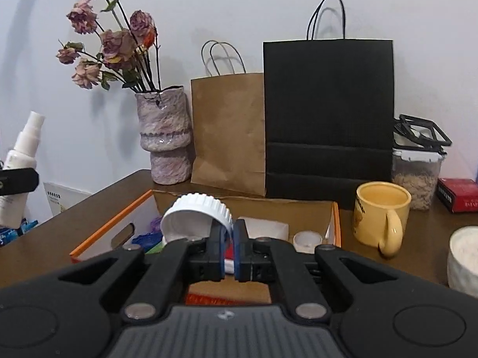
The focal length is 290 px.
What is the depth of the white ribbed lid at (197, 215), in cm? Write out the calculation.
Real size ≈ 3.7 cm
Opposite edges: (161, 220), (230, 212)
Size in the image = sqrt((230 - 161)^2 + (220 - 212)^2) = 69 px
Distance = focal length * real size / size in the image = 290 * 3.7 / 69 = 15.6 cm
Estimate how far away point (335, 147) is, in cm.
51.9
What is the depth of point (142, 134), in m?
0.71
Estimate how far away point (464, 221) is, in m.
0.41
